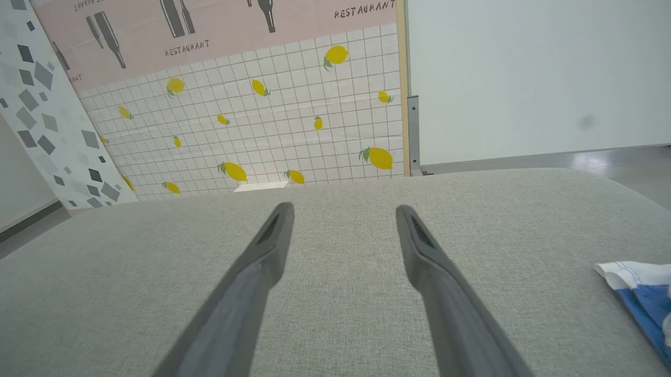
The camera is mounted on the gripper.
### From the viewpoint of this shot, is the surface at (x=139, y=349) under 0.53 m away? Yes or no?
Yes

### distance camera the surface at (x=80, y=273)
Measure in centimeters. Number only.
34

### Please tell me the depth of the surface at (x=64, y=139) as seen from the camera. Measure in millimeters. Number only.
1111

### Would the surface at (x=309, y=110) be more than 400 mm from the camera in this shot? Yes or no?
Yes

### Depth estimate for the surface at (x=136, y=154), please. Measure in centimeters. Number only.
110

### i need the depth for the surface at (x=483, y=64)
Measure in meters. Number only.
0.89

